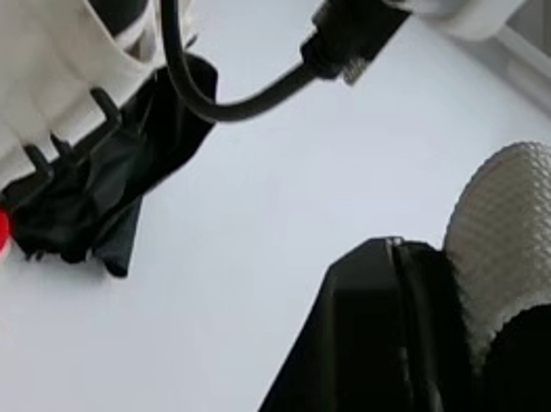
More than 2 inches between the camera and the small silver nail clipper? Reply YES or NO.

not visible

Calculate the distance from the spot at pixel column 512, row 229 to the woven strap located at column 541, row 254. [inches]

0.2 inches

